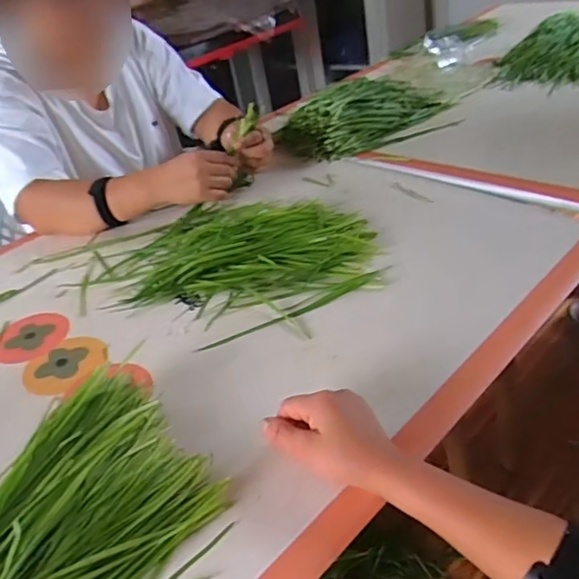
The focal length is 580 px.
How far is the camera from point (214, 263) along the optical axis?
0.753m

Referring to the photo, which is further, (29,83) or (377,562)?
(377,562)

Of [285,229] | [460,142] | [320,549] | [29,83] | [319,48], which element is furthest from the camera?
[319,48]

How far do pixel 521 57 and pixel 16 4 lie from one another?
3.097 ft

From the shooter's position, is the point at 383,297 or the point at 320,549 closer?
the point at 320,549

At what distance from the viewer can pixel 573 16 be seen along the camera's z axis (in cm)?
126.5

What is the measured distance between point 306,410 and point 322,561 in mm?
116

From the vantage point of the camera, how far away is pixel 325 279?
2.348 feet

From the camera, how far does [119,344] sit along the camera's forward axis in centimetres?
68.7

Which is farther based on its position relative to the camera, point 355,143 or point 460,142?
point 460,142

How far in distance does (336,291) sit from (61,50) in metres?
0.660

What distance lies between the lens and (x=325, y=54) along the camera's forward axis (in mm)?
2661

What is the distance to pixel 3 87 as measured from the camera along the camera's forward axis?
3.221 feet

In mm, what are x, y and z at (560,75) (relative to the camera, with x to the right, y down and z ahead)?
(531, -418, 1143)

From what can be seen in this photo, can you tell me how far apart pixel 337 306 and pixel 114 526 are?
32.9 centimetres

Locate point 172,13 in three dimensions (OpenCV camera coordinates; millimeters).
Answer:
(-456, -1080, 2361)

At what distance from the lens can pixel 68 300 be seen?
0.787 meters

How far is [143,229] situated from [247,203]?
166mm

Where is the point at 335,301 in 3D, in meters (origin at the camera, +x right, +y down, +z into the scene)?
(0.053, 0.014, 0.675)

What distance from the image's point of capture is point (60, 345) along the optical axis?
705 mm

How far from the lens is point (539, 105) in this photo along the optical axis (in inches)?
43.09

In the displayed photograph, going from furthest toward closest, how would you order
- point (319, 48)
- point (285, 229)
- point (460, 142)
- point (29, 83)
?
point (319, 48) > point (460, 142) > point (29, 83) > point (285, 229)

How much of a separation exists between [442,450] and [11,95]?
0.965 m
